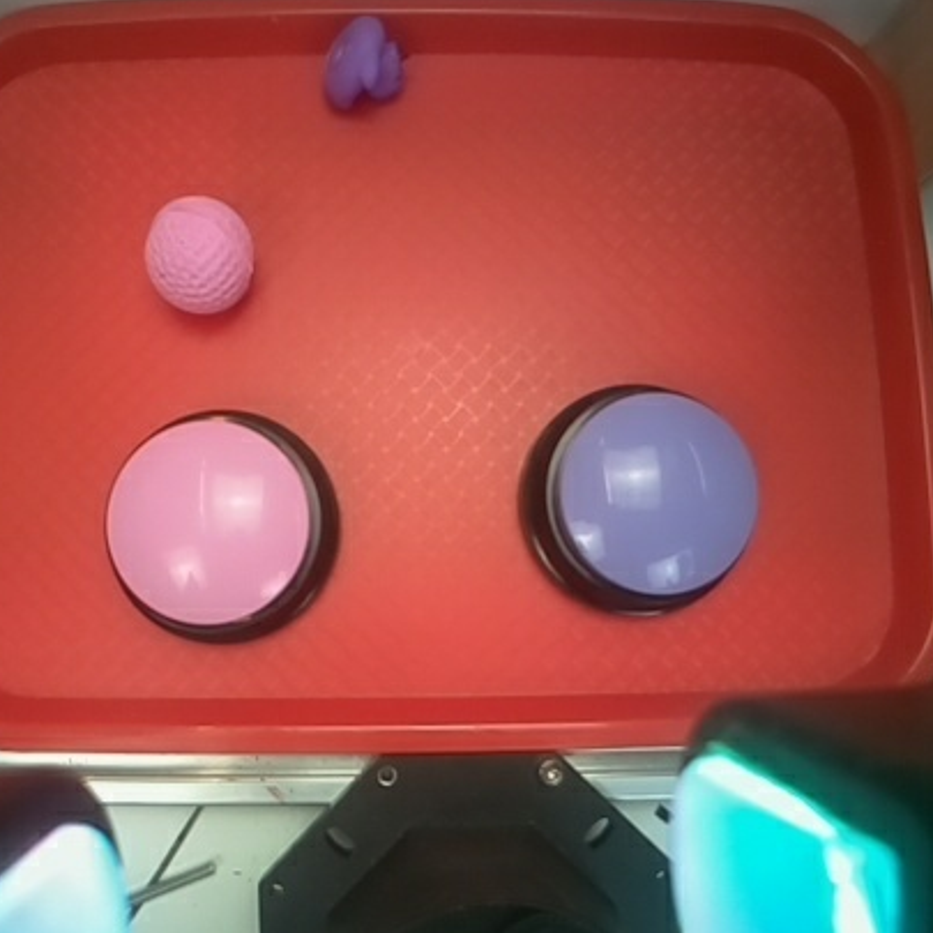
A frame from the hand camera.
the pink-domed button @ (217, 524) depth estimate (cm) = 26.6
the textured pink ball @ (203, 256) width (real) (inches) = 1.6
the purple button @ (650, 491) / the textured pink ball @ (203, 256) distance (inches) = 7.3
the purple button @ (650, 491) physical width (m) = 0.077
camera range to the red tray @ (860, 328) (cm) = 30.7
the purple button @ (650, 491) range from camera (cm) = 27.0
